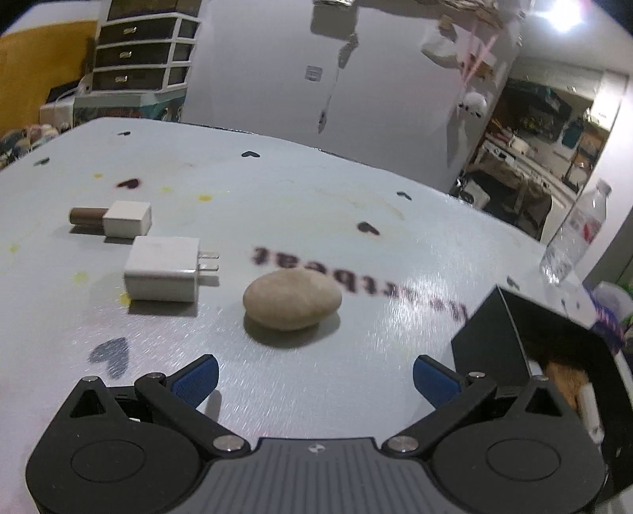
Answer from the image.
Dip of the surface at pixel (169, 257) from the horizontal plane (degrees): 0
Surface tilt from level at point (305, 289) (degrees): 12
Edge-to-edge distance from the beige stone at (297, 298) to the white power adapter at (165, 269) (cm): 2.2
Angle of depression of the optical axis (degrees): 36
